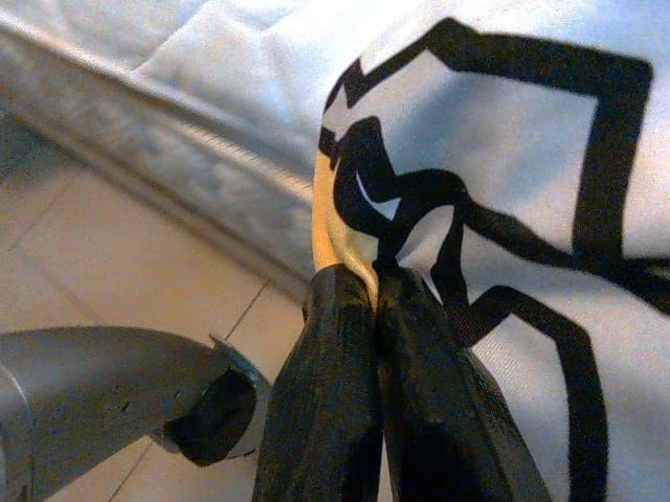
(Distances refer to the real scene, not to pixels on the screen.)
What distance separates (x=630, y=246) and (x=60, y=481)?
11.42 inches

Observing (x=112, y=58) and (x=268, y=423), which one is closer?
(x=268, y=423)

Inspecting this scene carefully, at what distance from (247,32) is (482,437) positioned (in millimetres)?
201

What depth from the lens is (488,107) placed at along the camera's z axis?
0.075 metres

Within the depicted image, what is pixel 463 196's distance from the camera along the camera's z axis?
84 millimetres

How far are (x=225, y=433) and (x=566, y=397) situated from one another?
1.144ft

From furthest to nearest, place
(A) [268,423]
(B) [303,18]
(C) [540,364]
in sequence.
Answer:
(B) [303,18] → (C) [540,364] → (A) [268,423]

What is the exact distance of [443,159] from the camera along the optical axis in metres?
0.081

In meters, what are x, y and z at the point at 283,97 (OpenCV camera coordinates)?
(-0.024, -0.071, 0.198)

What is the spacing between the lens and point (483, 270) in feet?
0.304

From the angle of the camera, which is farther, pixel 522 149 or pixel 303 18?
pixel 303 18

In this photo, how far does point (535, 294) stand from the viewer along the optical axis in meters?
0.083

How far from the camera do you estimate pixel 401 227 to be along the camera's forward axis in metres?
0.092

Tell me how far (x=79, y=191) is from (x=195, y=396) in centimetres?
77.0

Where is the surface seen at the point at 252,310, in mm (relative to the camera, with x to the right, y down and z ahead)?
(-142, 107, 743)

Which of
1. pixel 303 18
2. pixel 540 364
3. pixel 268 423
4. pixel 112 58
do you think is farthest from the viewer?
pixel 112 58

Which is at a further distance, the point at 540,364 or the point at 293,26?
the point at 293,26

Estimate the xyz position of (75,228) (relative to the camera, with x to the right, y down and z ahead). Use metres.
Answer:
(-0.544, -0.044, 0.891)

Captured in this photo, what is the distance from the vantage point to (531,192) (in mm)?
75

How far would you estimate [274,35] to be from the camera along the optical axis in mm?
193

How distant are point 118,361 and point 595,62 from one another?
0.303 meters

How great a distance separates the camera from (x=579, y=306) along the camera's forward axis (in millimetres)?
75

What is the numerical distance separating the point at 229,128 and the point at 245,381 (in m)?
0.248
